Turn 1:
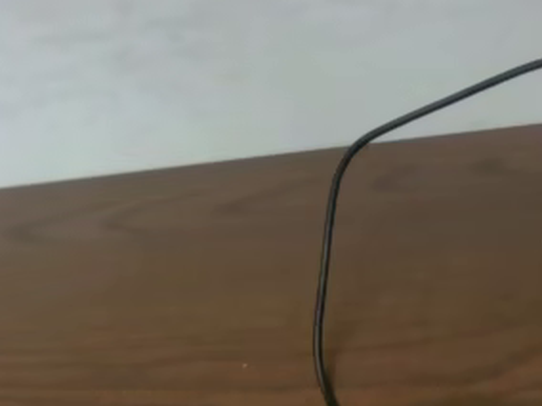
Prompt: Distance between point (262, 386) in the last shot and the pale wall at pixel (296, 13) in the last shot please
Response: 348 millimetres.

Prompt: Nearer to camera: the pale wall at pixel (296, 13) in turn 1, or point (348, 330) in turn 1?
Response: Point (348, 330) in turn 1.

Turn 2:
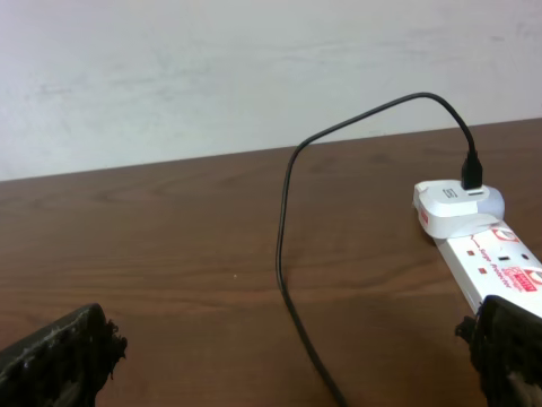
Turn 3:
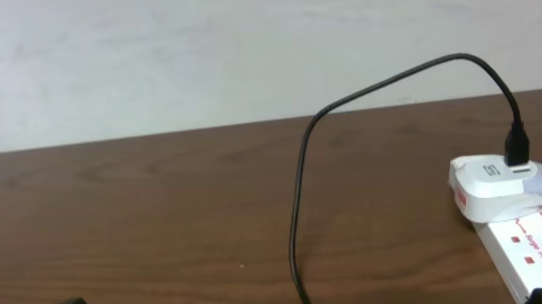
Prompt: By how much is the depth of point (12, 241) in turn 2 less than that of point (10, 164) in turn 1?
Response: 165 millimetres.

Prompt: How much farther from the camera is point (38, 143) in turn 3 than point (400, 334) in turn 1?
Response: 336 millimetres.

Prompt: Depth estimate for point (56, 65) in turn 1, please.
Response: 618 millimetres.

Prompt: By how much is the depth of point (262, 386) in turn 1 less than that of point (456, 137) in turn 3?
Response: 138 millimetres.

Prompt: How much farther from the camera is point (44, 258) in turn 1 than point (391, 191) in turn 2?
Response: 98 millimetres.

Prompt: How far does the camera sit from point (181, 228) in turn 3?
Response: 431 millimetres.

